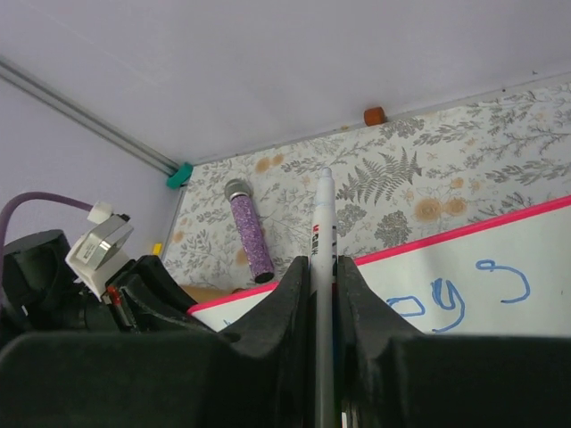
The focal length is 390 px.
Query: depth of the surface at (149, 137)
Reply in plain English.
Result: The distance between the lens and the surface at (149, 137) is 37 inches.
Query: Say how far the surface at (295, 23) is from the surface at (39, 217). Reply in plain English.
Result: In the real scene, the surface at (295, 23) and the surface at (39, 217) are separated by 24 inches, point to point.
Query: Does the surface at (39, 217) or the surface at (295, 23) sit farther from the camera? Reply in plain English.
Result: In this photo, of the surface at (39, 217) and the surface at (295, 23), the more distant one is the surface at (39, 217).
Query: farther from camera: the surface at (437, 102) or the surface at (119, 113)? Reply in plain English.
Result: Between the surface at (437, 102) and the surface at (119, 113), the greater distance from the camera belongs to the surface at (119, 113).
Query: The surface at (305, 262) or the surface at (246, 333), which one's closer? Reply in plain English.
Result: Looking at the surface at (246, 333) and the surface at (305, 262), what sits nearer the lens is the surface at (246, 333).
